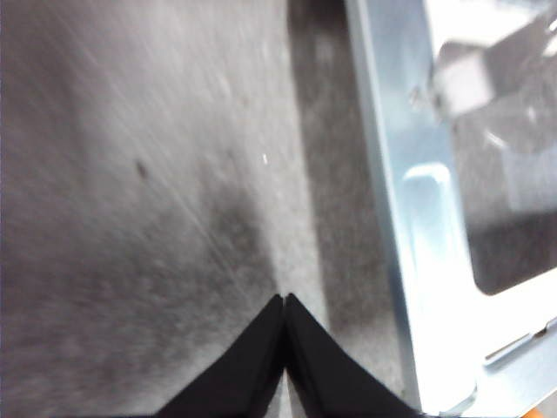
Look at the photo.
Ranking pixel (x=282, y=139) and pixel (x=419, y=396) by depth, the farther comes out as pixel (x=282, y=139).
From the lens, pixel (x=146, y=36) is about 12 cm away.
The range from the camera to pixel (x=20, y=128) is 10 cm.
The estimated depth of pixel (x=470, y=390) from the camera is 12 cm.
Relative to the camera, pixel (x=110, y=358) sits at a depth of 11 cm.
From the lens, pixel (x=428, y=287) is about 11 cm away.
